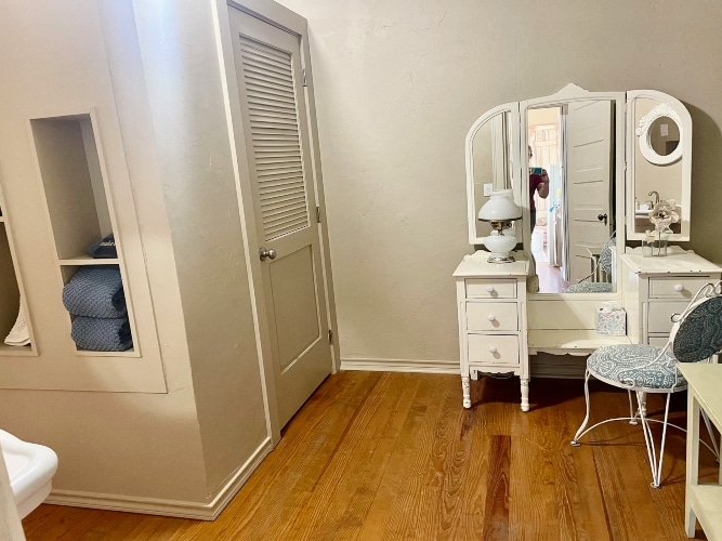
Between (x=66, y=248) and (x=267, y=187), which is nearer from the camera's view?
(x=66, y=248)

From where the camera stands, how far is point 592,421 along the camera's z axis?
2.69 meters

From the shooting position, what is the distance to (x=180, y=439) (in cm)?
210

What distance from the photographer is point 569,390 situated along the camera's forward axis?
303 cm

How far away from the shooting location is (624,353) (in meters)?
2.34

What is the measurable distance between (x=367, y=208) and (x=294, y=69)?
0.84 m

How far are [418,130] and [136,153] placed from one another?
1645mm

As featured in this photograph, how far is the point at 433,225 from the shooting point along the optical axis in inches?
125

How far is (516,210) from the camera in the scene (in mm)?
2860

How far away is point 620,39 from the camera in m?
2.72

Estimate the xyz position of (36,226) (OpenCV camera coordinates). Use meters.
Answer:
(-1.15, -0.16, 2.04)

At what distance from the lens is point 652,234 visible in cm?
271

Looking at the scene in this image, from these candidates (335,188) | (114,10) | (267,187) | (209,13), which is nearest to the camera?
(114,10)

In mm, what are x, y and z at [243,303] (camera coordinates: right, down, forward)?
(-496, 139, 2410)

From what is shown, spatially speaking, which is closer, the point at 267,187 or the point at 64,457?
the point at 64,457

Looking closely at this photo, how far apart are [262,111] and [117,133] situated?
3.02 ft

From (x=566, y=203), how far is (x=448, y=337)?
999 millimetres

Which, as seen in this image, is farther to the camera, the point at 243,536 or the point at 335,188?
the point at 335,188

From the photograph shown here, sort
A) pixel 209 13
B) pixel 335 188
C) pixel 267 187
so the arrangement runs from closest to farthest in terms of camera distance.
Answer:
pixel 209 13 < pixel 267 187 < pixel 335 188

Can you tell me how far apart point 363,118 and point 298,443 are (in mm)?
1753

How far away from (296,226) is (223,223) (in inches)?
30.2

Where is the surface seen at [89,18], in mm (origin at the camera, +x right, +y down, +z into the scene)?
(-863, -799, 1821)

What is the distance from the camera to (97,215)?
2.25m
